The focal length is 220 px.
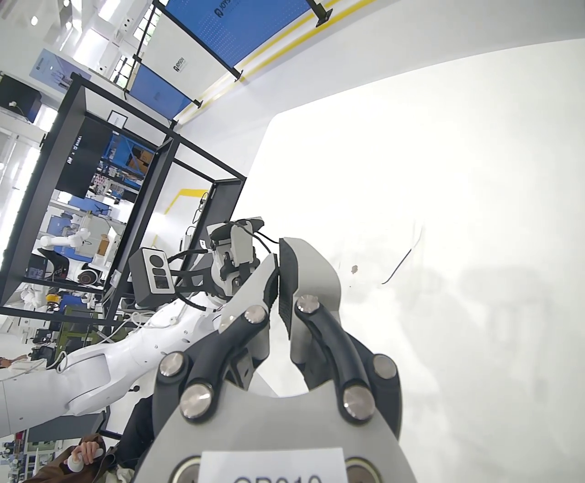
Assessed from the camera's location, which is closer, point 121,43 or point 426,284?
point 426,284

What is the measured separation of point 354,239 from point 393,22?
1.814m

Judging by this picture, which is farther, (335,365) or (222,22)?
(222,22)

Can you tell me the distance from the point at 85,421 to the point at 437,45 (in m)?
2.961

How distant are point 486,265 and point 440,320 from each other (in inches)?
3.05

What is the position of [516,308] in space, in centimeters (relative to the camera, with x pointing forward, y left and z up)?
(19.6, -22.4, -6.6)

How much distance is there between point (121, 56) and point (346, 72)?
14.130 feet

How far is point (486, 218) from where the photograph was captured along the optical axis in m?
0.234

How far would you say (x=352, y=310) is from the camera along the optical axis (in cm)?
31.4

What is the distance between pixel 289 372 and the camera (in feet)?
1.157

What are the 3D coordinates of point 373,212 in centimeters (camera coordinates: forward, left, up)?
(33.5, -13.4, 4.0)

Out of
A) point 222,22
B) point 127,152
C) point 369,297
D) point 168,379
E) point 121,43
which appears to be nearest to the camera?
point 168,379

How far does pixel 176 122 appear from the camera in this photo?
3.978 metres

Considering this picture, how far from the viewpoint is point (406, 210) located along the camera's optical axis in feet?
0.990

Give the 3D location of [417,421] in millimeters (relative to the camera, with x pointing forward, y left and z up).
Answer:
(223, -142, -196)

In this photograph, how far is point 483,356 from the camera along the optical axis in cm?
20.3

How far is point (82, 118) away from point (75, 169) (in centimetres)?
273.9

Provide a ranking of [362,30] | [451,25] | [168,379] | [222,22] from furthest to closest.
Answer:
[222,22]
[362,30]
[451,25]
[168,379]

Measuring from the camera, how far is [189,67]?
9.172 feet

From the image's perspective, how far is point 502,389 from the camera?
185 mm

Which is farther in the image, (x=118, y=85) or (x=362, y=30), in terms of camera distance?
(x=118, y=85)

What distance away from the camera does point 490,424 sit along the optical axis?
0.595ft
